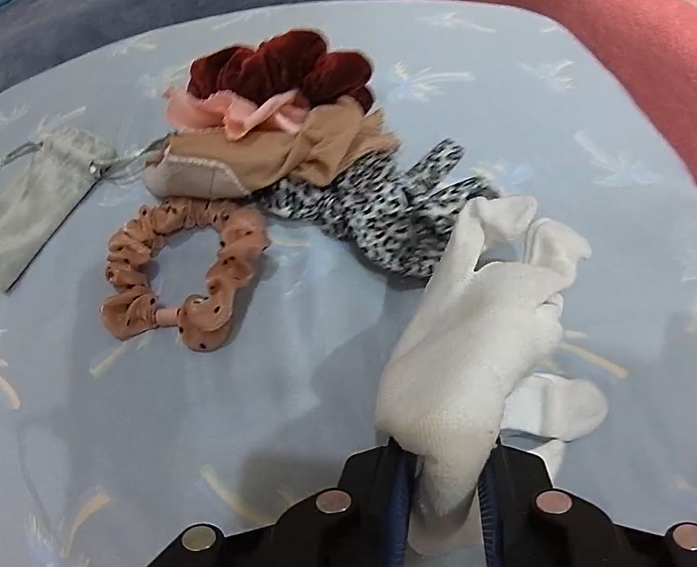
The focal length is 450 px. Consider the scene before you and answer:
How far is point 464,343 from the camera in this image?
106 millimetres

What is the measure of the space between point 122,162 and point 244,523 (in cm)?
18.7

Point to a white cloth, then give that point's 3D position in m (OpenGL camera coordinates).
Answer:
(482,337), at (0.033, -0.013, -0.105)

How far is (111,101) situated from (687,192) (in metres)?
0.367

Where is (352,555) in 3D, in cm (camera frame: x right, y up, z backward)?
(-0.2, -4.7, -6.8)

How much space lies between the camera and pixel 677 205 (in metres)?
0.194

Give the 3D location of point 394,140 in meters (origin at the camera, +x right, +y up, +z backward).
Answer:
(0.019, 0.064, -0.192)

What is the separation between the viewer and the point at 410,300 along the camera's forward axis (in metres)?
0.168

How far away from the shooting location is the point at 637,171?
0.207 m

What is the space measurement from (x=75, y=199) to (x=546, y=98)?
0.276m

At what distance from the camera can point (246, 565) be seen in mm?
70

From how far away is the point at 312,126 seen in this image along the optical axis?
0.565 ft

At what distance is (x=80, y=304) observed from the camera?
0.566ft

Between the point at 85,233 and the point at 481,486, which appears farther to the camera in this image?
the point at 85,233

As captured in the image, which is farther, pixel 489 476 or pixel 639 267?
pixel 639 267

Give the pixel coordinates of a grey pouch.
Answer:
(33, 207)

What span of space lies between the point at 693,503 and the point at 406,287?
0.470 ft

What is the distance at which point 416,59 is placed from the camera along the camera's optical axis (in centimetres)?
25.8

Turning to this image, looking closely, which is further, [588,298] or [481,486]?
[588,298]

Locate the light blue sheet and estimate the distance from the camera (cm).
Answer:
[76,446], 14.1 cm
